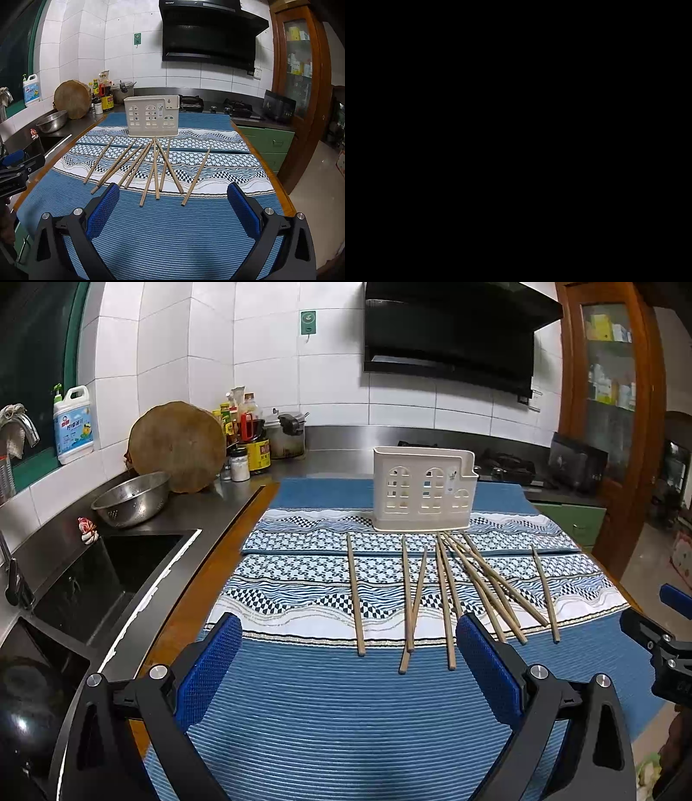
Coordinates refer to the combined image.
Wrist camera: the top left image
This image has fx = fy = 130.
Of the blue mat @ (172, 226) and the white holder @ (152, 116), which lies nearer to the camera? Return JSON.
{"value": "blue mat"}

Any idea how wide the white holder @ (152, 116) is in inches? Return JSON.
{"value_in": 7.4}

